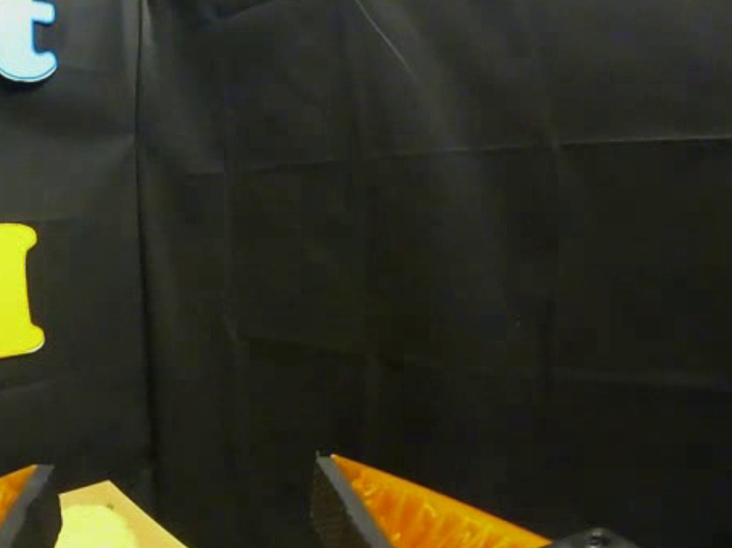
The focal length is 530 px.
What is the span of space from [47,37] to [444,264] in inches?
39.26

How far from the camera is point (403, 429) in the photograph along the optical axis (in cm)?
81.8

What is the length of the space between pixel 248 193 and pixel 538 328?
596 millimetres

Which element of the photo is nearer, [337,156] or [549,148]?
[549,148]

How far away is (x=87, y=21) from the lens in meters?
0.95

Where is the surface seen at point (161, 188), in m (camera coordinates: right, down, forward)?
(-0.470, -0.227, 1.105)

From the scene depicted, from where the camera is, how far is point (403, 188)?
760 mm

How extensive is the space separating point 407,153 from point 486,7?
274mm

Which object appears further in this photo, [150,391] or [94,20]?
[150,391]

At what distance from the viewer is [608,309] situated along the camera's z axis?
24.85 inches

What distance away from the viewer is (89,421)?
1059 mm

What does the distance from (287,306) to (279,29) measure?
1.907 ft

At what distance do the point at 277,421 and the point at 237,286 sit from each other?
325 mm

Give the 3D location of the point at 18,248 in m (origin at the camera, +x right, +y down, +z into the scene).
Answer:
(-0.710, -0.053, 0.876)

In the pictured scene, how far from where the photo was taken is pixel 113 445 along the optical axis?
112.5 centimetres

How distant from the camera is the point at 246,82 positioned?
0.91m

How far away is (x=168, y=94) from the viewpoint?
41.59 inches

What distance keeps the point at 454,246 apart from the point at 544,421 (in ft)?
1.03

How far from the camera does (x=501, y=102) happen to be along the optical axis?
652mm

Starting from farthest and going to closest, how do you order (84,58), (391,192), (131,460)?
(131,460), (84,58), (391,192)

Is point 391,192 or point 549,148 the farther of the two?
point 391,192

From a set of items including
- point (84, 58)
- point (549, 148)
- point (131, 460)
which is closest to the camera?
point (549, 148)

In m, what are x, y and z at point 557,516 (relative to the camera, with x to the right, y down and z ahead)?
(0.335, 0.412, 0.681)
